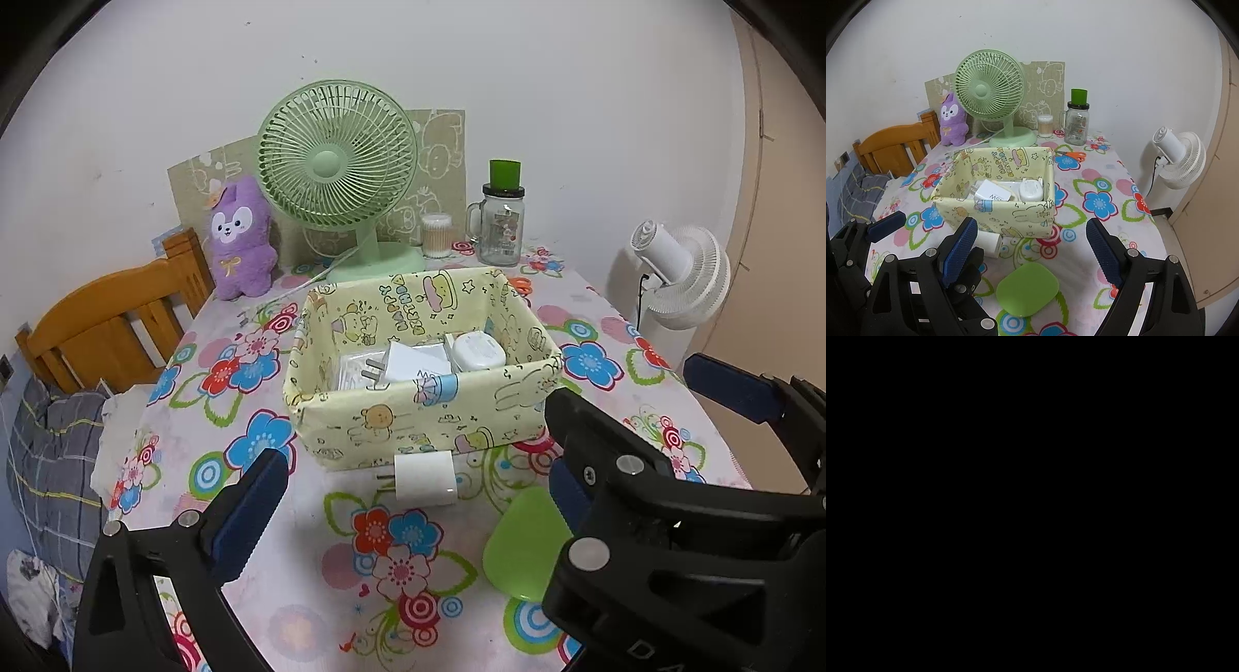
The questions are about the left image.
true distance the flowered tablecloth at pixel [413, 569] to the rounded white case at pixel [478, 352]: 8 in
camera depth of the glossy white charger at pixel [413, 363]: 10 in
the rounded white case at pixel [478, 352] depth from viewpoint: 11 in
